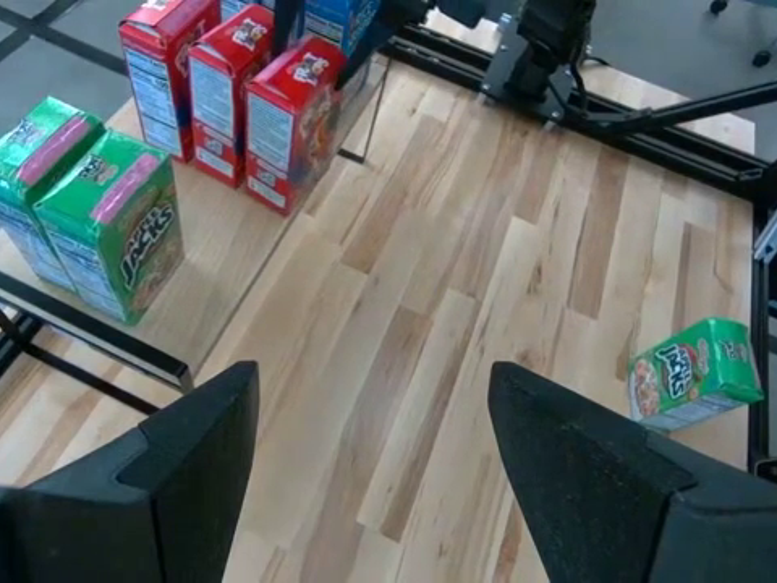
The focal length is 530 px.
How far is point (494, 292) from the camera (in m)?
0.62
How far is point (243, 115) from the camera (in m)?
0.39
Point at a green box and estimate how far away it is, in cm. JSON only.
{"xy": [695, 373], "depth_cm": 48.7}
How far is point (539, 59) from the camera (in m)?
0.72
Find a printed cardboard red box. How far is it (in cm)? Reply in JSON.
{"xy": [292, 96], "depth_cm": 34.8}
